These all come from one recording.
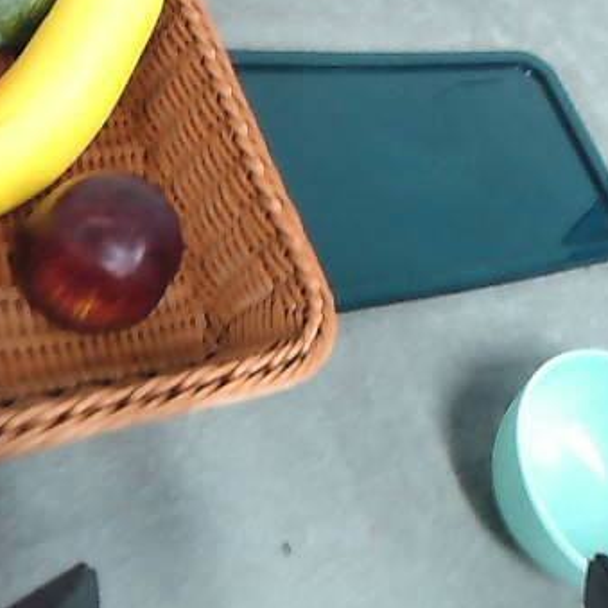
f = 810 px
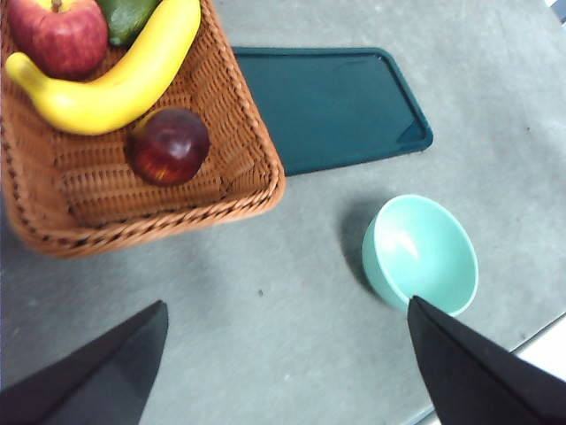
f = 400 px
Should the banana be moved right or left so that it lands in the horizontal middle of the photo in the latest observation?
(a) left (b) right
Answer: (b)
